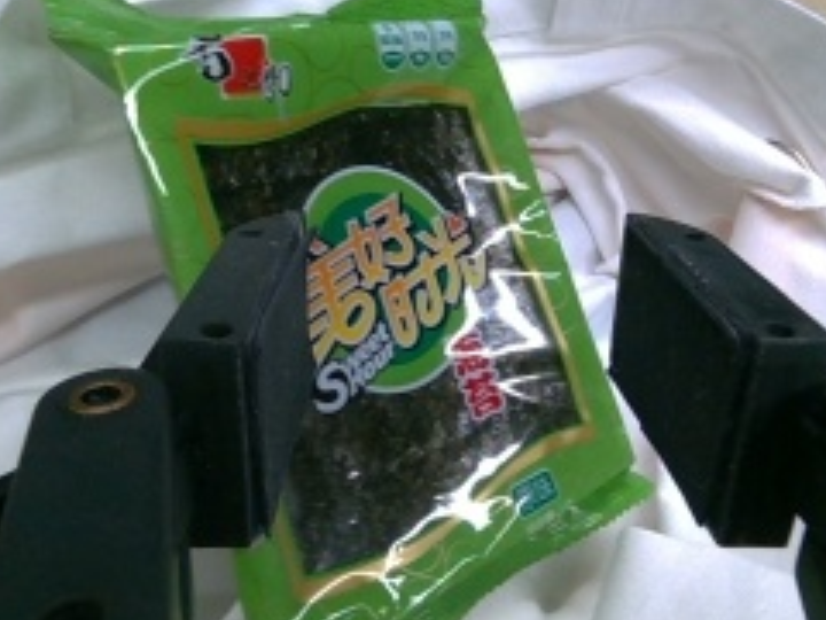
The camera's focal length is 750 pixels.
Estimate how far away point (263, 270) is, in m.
0.092
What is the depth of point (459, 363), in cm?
16.9
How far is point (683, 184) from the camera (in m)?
0.248
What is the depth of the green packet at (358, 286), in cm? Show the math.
True size ≈ 12.9 cm
Opposite edges: (274, 18), (462, 616)
Size in the image = √((462 - 274)² + (616 - 18)²) = 627 px
Depth = focal length · true size / size in the image = 750 · 12.9 / 627 = 15.4 cm
